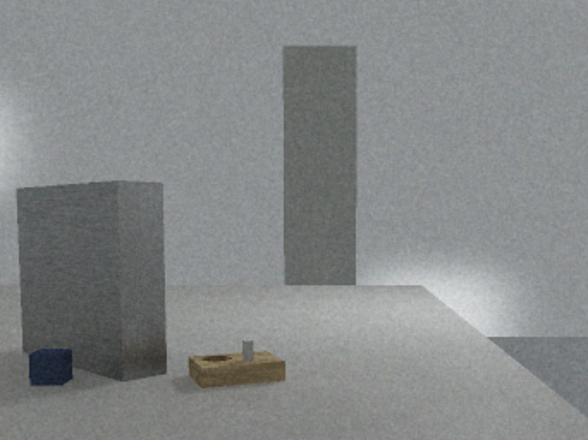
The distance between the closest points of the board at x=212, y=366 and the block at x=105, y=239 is 0.7 inches.
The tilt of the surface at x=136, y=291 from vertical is 0 deg.
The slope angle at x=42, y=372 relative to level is 90 deg.
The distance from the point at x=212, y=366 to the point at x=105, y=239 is 4.9 inches.
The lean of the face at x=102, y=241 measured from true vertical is 0 deg.
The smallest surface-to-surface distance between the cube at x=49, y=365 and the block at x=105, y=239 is 0.8 inches.
